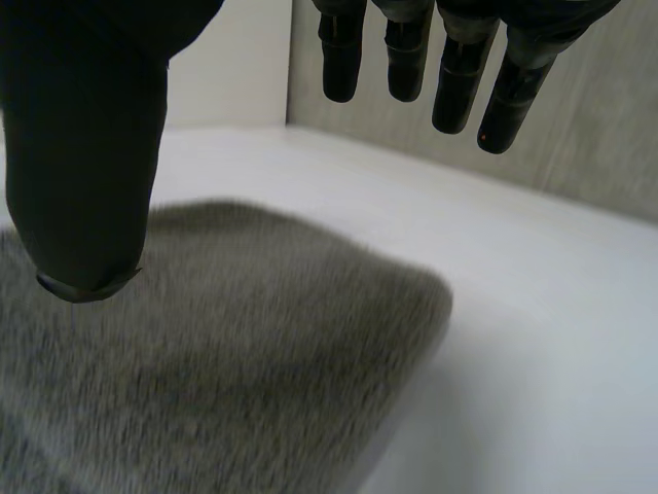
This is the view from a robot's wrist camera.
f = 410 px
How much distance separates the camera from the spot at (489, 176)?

Approx. 0.671 metres.

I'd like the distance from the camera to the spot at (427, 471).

Approx. 0.178 metres.

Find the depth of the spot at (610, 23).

Approx. 0.516 metres.

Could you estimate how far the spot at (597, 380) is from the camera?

Approx. 0.239 metres.

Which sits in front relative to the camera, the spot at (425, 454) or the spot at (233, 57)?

The spot at (425, 454).

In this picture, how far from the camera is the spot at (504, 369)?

Approx. 0.240 metres.

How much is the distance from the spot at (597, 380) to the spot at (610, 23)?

Approx. 0.502 metres.

